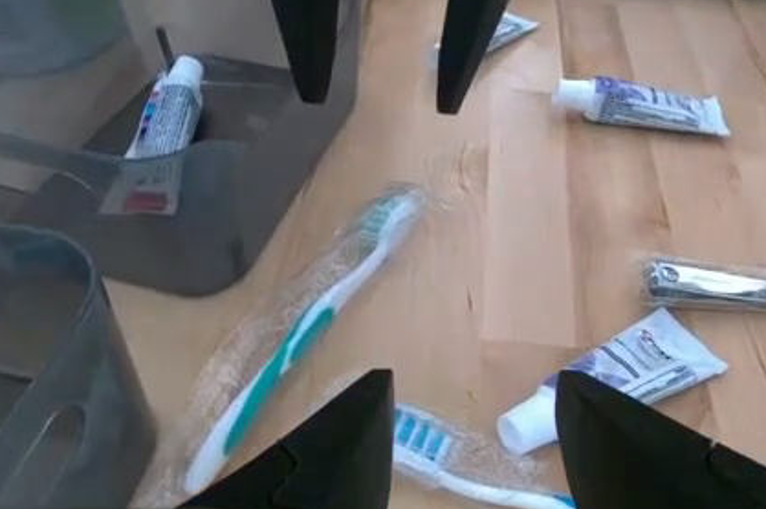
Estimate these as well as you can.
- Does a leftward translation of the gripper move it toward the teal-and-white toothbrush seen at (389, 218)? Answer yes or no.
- Yes
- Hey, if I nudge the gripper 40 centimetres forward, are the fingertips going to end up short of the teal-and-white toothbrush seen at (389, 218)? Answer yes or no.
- No
